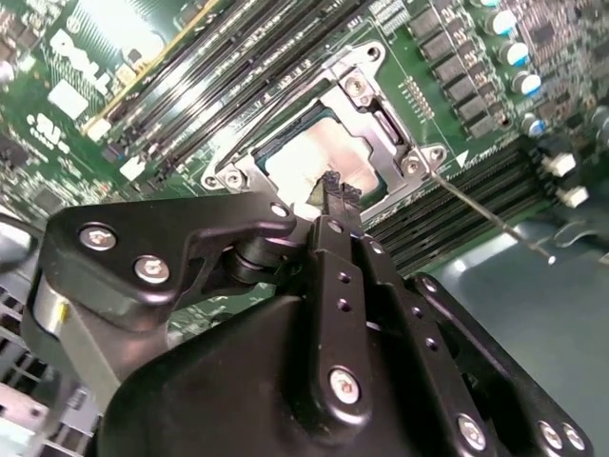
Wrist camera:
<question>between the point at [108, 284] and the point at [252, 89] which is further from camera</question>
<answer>point at [252, 89]</answer>
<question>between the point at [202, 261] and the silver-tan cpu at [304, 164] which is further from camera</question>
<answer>silver-tan cpu at [304, 164]</answer>
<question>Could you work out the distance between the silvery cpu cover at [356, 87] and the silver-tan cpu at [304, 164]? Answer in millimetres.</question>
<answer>40</answer>
